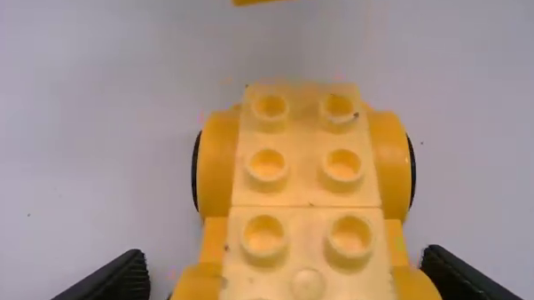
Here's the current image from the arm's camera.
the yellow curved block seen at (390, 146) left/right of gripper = right
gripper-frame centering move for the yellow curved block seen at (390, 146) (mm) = right 26; up 34
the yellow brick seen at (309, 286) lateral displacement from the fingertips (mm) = right 4
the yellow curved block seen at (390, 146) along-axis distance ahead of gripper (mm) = 6
